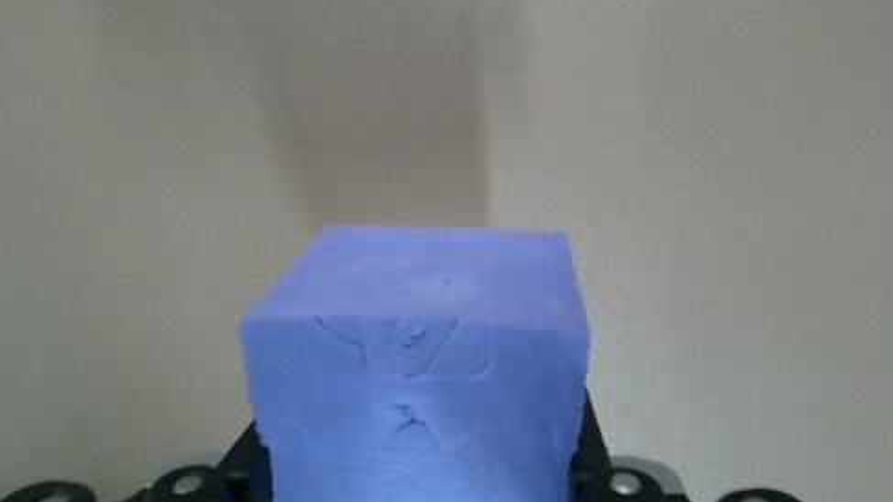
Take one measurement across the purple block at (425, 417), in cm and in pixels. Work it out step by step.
Real size ≈ 5.6 cm
Opposite edges: (255, 417), (580, 417)
Apparent size = 580 − 255 = 325 px
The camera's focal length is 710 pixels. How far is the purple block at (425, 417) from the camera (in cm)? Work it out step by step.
Depth = focal length × real size / apparent size = 710 × 5.6 / 325 = 12.2 cm
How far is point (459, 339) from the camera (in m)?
0.118
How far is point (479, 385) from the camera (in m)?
0.120
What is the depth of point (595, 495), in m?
0.111
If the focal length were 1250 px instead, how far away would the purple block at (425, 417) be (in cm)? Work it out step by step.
Depth = focal length × real size / apparent size = 1250 × 5.6 / 325 = 21.5 cm
